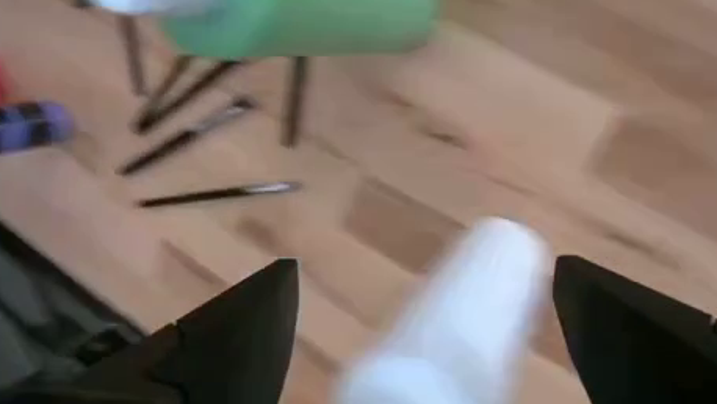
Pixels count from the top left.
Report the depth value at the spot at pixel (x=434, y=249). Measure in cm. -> about 28.4 centimeters
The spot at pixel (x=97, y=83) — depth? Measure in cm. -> about 36.5 centimeters
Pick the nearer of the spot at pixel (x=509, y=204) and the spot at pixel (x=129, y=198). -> the spot at pixel (x=509, y=204)
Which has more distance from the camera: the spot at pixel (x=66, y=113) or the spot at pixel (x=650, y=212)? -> the spot at pixel (x=66, y=113)
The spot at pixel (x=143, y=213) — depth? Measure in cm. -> about 38.2 centimeters
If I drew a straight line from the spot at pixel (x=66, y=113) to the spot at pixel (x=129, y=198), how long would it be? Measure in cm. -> about 8.0 centimeters
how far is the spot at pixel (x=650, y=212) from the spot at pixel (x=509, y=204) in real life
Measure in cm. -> about 6.5 centimeters
